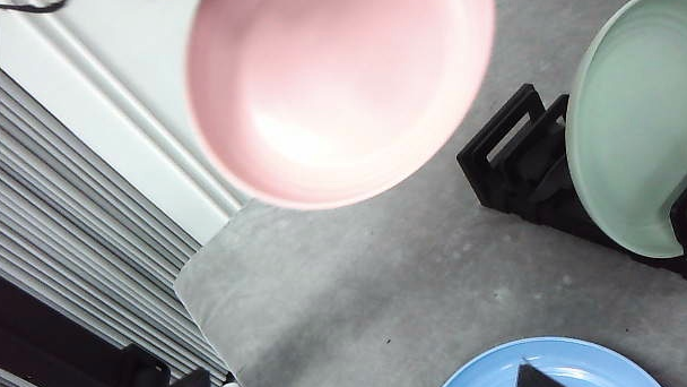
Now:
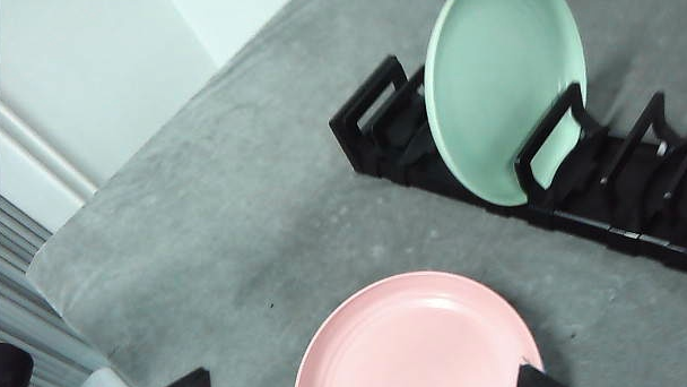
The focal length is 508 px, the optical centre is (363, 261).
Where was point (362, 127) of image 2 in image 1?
[491, 160]
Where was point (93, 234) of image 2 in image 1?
[231, 253]
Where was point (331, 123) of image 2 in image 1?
[459, 157]
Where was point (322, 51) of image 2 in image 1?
hidden
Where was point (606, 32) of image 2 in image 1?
out of view
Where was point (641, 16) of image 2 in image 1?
out of view
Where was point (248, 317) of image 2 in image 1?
[364, 350]
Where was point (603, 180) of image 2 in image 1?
out of view
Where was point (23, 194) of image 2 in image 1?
[177, 207]
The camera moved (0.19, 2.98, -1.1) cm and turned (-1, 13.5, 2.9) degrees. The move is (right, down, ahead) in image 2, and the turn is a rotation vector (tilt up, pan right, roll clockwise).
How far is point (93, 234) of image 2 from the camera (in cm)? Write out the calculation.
In image 1: (231, 253)
Lens distortion: small
Corrected for the turn = (231, 253) rotated by (1, -13.5, -2.9) degrees = (92, 253)
Parallax in y = 253 - 234 = 19 px
Pixels from centre = 253 - 261 = -8 px
Depth = (focal length * move down - pixels from centre * move ahead) / parallax = (508 * 2.98 - (-8) * (-1.1)) / 19 = (1513.84 - 8.8) / 19 = 1505.04 / 19 = 79.2 cm
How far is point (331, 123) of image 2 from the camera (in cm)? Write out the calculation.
In image 1: (459, 157)
Lens distortion: small
Corrected for the turn = (459, 157) rotated by (1, -13.5, -2.9) degrees = (333, 148)
Parallax in y = 148 - 123 = 25 px
Pixels from centre = 148 - 261 = -113 px
Depth = (focal length * move down - pixels from centre * move ahead) / parallax = (508 * 2.98 - (-113) * (-1.1)) / 25 = (1513.84 - 124.3) / 25 = 1389.54 / 25 = 55.6 cm
